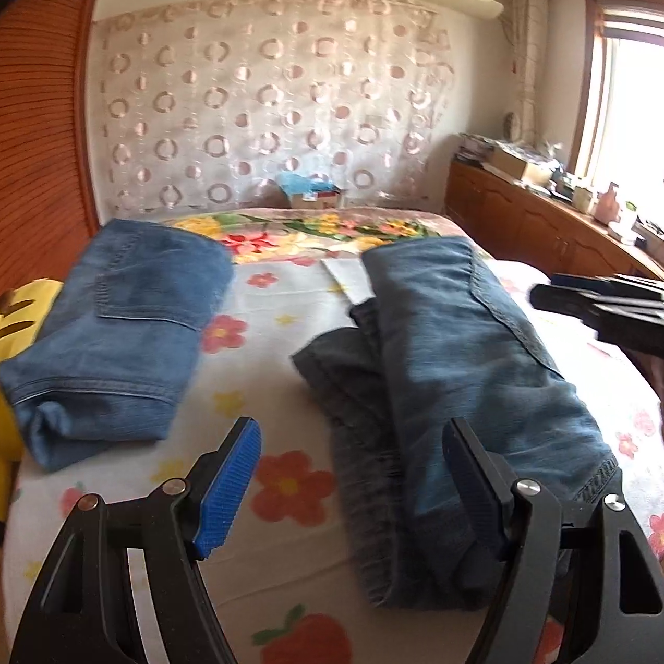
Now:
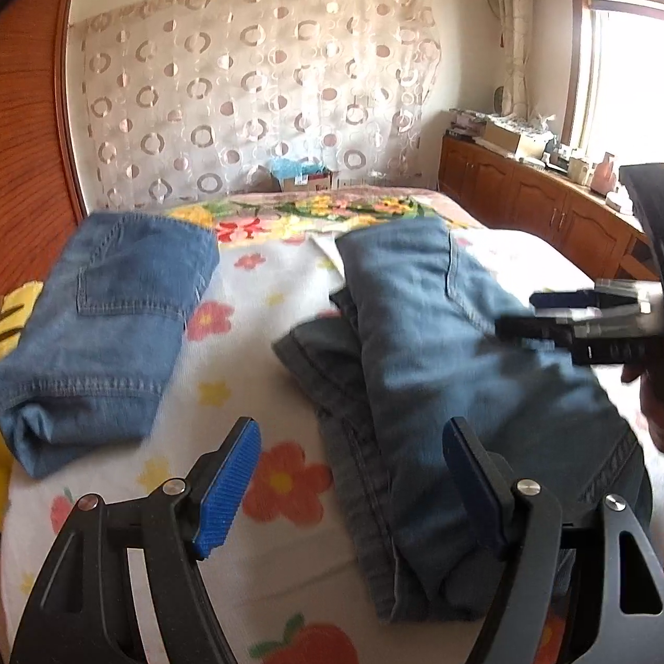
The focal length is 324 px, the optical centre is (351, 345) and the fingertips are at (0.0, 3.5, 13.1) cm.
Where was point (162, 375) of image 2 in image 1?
[179, 382]
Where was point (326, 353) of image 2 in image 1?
[341, 367]
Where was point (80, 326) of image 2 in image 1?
[101, 330]
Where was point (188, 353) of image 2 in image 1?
[203, 364]
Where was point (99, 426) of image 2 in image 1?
[119, 425]
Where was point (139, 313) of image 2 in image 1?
[159, 322]
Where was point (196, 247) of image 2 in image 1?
[214, 263]
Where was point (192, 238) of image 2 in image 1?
[210, 254]
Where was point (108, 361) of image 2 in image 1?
[130, 365]
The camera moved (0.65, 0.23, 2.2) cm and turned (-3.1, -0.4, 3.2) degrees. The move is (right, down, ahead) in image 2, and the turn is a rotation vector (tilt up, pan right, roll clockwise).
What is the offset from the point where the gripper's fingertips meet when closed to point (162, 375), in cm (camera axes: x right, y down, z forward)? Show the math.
Same point in image 1: (179, 382)
Lens distortion: too large to triangulate
Estimated depth ≈ 19.7 cm
Right of the camera ≈ -13.1 cm
Down from the camera ≈ 2.1 cm
From the fingertips = (right, down, depth) − fingertips = (-13.1, 2.1, 19.7) − (0.0, 3.5, 13.1) = (-13.1, -1.4, 6.6) cm
Would the fingertips close on that exact spot? no
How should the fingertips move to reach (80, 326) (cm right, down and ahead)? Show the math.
Same point in image 1: (101, 330)
Lens distortion: too large to triangulate
Estimated depth ≈ 18.5 cm
Right of the camera ≈ -21.1 cm
Down from the camera ≈ -1.4 cm
From the fingertips = (right, down, depth) − fingertips = (-21.1, -1.4, 18.5) − (0.0, 3.5, 13.1) = (-21.1, -4.9, 5.4) cm
Would the fingertips close on that exact spot? no
